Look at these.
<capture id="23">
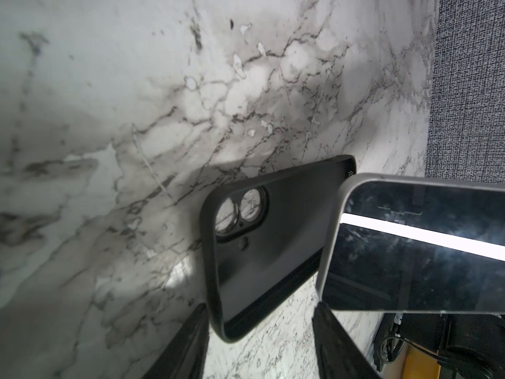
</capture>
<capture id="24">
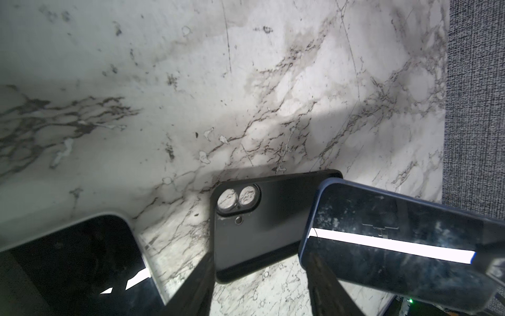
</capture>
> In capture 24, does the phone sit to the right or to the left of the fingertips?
right
